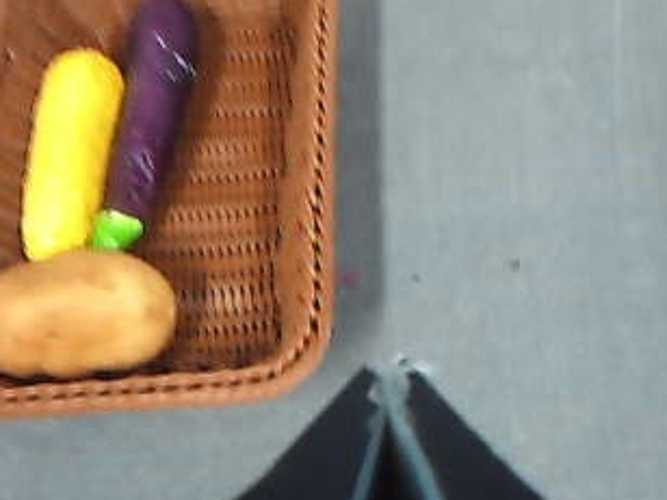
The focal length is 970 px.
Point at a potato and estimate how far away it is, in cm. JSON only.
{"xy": [81, 312], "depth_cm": 44.2}
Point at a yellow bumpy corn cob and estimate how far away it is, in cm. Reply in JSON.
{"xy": [81, 89], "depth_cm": 51.9}
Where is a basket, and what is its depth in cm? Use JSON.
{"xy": [239, 230], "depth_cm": 52.7}
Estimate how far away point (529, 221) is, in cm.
52.3
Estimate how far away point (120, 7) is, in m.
0.583
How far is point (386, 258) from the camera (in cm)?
51.9
